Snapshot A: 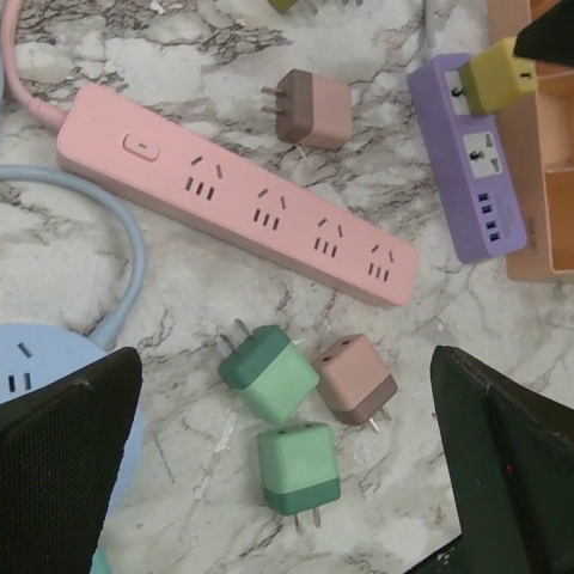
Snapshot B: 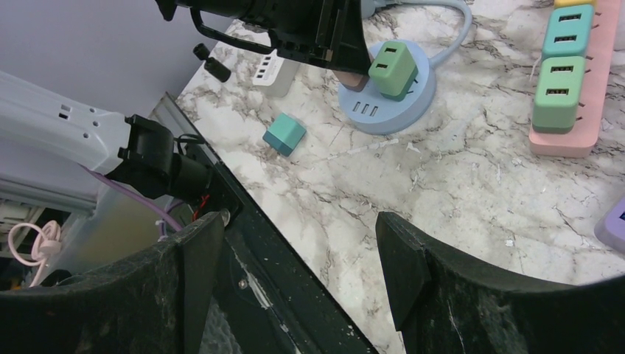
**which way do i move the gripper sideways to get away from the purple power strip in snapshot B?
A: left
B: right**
A

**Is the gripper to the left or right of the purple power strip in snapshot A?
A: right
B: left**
B

